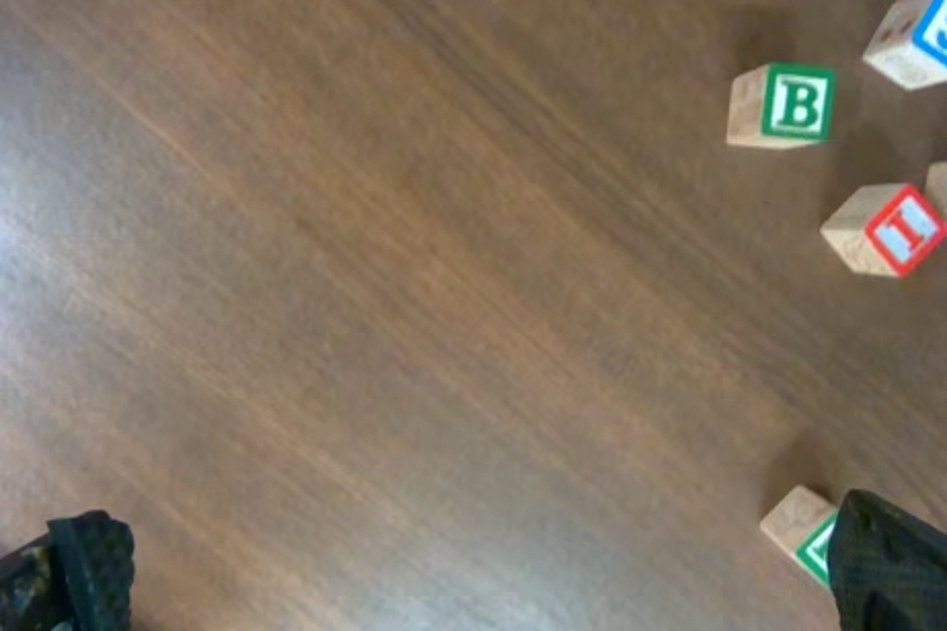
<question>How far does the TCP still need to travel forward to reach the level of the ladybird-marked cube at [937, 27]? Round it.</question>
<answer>about 0.23 m</answer>
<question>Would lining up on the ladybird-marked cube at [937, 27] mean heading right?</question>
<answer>yes</answer>
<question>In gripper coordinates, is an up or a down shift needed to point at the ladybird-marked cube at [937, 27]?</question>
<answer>up</answer>
